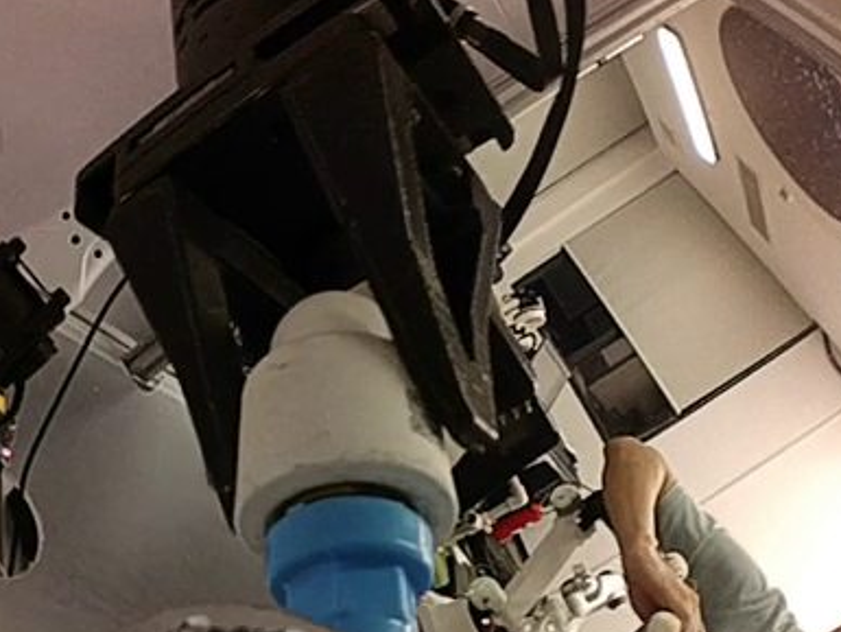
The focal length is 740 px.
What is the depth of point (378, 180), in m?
0.13
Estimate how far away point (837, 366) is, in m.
4.13
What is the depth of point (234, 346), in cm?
15.0
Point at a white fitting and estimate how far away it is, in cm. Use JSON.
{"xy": [330, 405], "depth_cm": 11.6}
